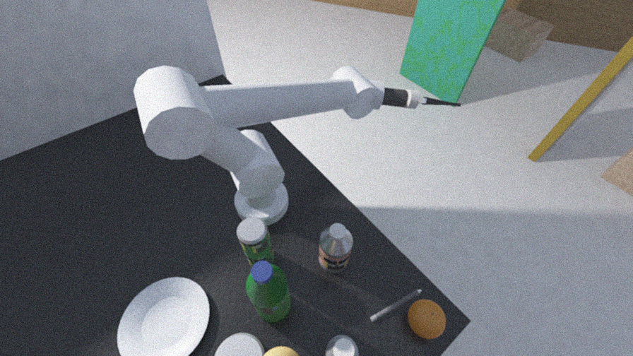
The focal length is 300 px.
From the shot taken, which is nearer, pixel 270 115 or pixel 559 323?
pixel 270 115

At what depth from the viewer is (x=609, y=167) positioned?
6.161ft

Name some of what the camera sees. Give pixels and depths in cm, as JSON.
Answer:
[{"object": "bottle", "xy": [268, 292], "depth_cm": 44.0}, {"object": "can", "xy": [255, 240], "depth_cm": 50.8}, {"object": "pen", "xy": [395, 305], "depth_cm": 56.6}]

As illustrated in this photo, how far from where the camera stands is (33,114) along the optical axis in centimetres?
76.2

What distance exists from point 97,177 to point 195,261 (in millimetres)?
370

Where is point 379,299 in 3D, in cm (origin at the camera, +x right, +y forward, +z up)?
(12.2, 58.1, -23.6)

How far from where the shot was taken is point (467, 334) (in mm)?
1324

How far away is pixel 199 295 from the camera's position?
0.567m

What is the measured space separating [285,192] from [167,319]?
334 millimetres

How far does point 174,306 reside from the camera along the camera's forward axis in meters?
0.563

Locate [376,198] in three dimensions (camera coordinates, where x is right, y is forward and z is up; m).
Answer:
(0.356, 1.758, -0.119)

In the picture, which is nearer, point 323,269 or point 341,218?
point 323,269

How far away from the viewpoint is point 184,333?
21.11 inches

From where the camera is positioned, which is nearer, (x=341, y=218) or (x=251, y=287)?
(x=251, y=287)

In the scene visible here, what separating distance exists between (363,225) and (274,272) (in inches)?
11.28

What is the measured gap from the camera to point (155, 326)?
54.2cm

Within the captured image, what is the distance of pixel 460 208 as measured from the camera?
5.648 feet

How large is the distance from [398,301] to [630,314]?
1.586 m
